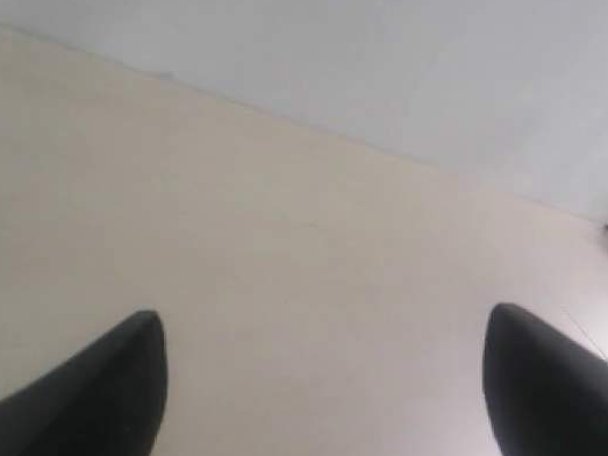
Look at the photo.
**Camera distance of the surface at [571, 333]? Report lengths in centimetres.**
82 centimetres

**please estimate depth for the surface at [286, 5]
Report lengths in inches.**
27 inches

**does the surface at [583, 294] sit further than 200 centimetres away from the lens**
No

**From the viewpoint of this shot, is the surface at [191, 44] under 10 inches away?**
No

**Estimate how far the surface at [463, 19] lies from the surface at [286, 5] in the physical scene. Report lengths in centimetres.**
27 centimetres

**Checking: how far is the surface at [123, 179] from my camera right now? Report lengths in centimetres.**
50 centimetres

